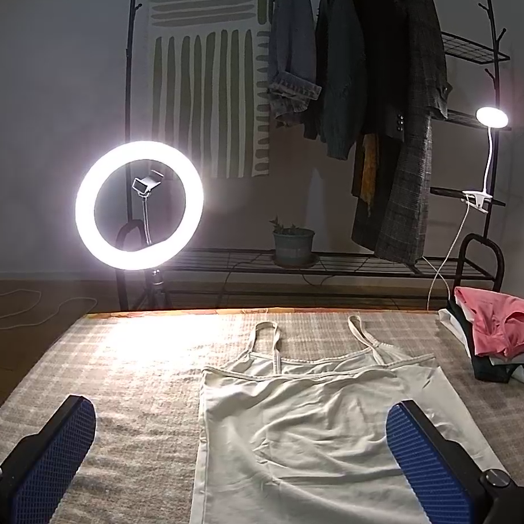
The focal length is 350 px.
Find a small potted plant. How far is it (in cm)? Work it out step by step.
Position in the image: (293, 242)
Edge pixels: (292, 226), (295, 268)
Size in the image = √((295 - 292)² + (268 - 226)²) = 42 px
Physical size ≈ 15.6 cm
Depth = focal length · physical size / size in the image = 350 · 15.6 / 42 = 130.0 cm
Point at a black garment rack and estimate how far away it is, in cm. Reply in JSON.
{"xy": [496, 85], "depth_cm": 93.5}
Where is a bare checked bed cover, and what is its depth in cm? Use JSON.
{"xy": [133, 374], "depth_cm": 53.4}
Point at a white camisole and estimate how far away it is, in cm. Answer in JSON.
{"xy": [321, 482], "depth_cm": 33.3}
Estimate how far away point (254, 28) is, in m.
0.93
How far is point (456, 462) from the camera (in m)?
0.07
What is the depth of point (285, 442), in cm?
39.2
